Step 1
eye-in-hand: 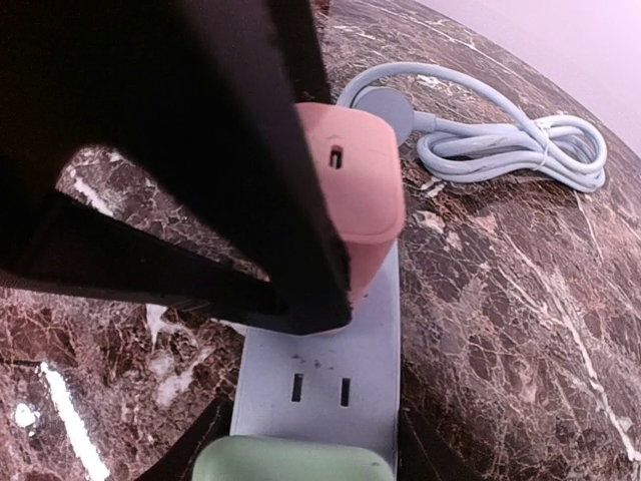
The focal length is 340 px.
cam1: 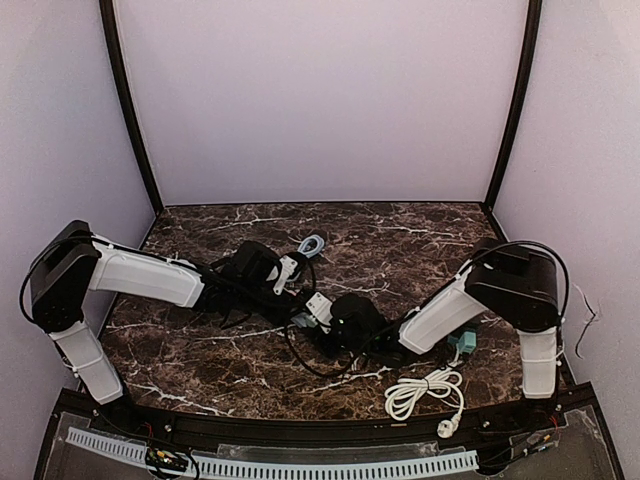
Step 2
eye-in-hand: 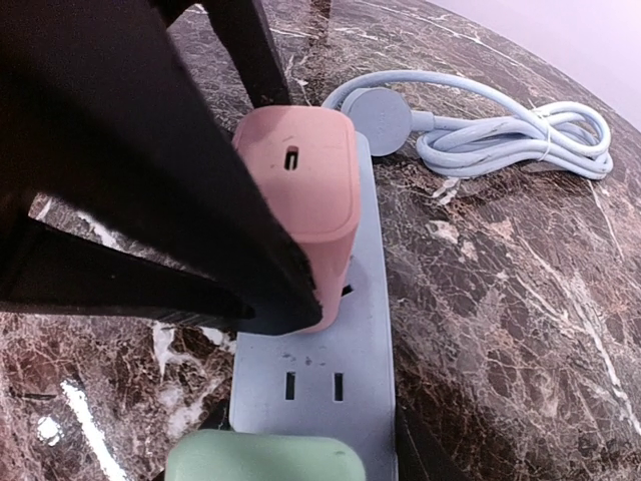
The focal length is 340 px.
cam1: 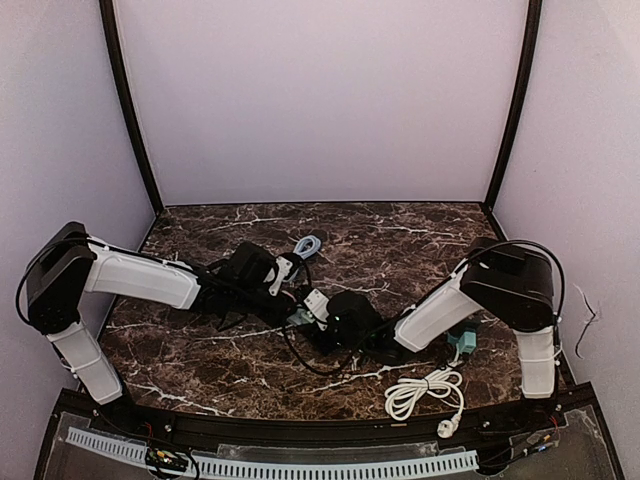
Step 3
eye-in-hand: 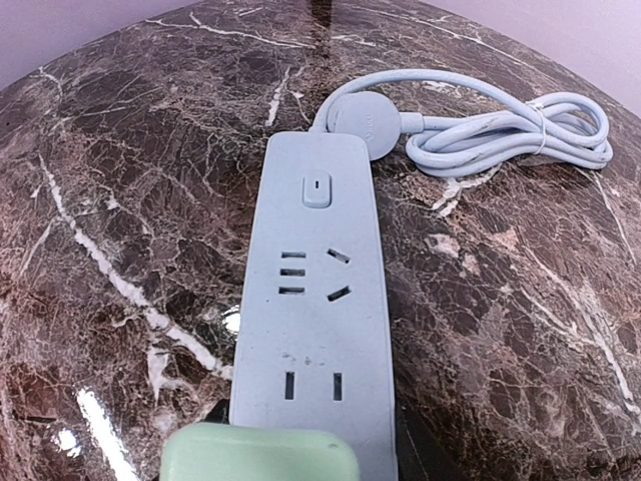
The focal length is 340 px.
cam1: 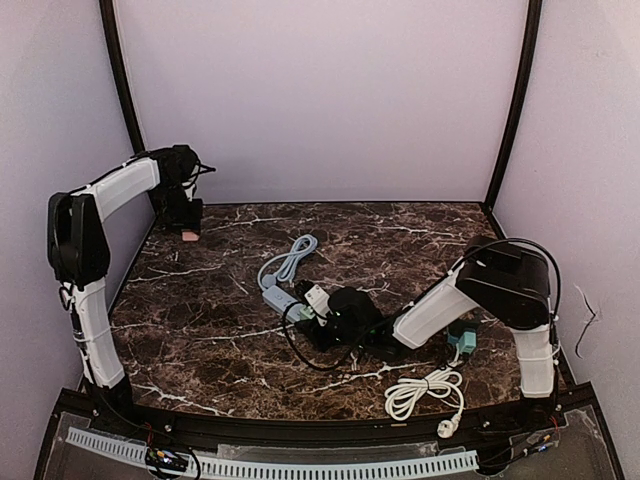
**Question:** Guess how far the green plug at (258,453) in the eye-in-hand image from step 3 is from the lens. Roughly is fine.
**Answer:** 0.06 metres

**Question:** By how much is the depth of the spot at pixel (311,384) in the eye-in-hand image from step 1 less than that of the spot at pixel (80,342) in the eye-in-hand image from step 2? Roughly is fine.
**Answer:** 0.03 metres

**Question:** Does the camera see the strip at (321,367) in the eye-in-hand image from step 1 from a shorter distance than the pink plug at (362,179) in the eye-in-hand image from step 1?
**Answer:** No

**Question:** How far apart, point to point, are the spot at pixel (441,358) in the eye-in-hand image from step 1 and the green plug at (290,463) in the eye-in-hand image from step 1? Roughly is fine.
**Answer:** 0.08 metres

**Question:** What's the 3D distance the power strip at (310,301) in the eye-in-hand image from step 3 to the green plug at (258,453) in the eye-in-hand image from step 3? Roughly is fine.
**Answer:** 0.05 metres

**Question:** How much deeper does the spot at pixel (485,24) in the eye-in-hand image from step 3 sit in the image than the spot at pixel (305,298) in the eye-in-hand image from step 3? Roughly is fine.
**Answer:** 0.28 metres

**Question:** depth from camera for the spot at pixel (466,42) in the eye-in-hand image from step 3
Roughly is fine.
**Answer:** 0.31 metres

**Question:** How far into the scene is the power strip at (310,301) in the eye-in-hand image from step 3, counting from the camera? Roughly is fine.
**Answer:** 0.10 metres

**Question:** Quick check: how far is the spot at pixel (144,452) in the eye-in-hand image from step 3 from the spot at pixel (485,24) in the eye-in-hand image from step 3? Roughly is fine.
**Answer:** 0.57 metres

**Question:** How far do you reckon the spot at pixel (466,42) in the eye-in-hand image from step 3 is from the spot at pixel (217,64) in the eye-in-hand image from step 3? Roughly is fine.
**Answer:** 0.27 metres

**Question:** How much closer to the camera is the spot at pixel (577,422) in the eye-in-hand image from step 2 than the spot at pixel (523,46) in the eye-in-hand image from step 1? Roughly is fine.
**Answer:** 0.27 metres

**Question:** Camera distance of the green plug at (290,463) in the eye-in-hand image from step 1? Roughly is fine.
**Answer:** 0.06 metres

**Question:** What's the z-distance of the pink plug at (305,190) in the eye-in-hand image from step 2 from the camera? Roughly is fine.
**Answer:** 0.06 metres

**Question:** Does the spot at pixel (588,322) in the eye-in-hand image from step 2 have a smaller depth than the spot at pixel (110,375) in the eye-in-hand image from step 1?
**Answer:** No

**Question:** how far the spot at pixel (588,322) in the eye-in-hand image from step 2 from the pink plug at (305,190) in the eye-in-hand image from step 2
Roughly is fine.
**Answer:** 0.16 metres

